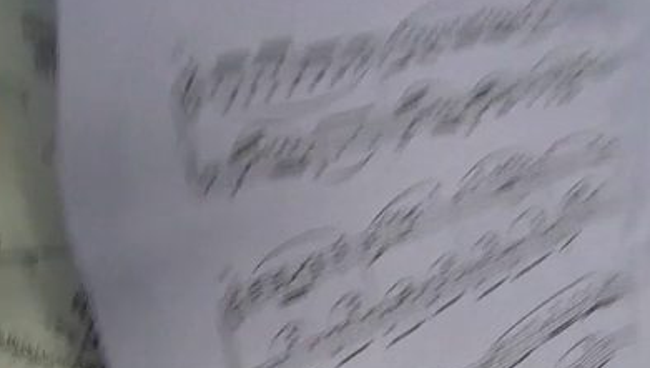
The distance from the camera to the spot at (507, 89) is 217 millimetres.
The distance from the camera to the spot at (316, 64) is 174 millimetres.
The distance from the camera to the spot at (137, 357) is 144 millimetres.
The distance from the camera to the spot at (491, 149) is 212 millimetres.
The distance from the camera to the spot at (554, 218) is 231 millimetres.
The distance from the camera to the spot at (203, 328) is 154 millimetres.
